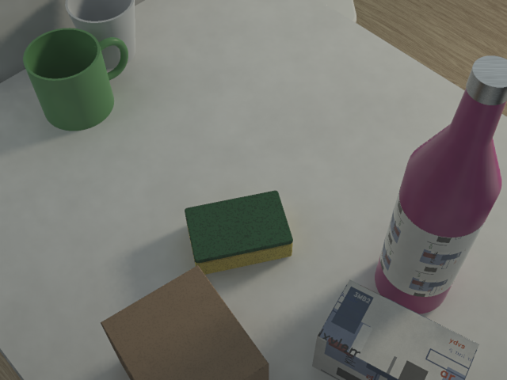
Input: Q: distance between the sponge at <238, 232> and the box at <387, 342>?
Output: 0.195 metres
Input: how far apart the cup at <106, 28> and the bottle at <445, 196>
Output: 0.490 metres
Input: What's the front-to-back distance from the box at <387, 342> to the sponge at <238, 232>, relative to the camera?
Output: 0.114 metres
